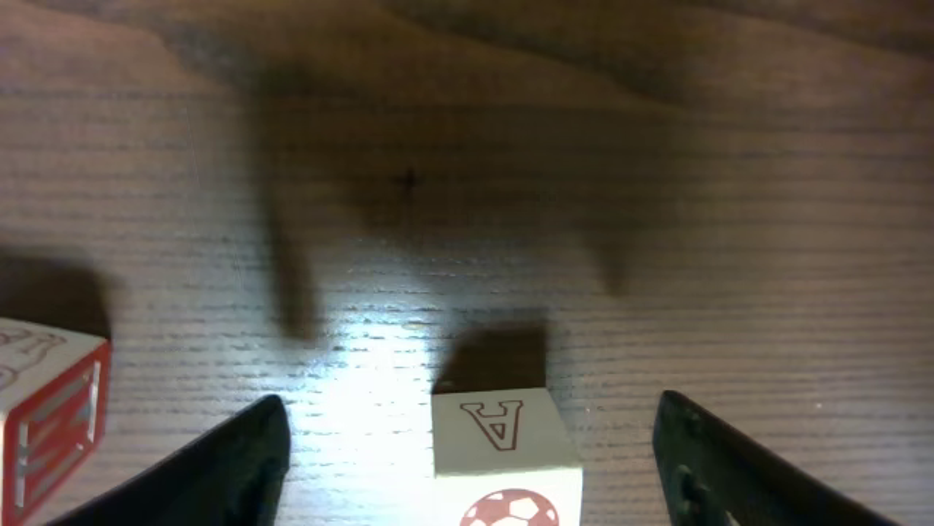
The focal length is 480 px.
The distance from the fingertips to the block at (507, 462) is 12 mm.
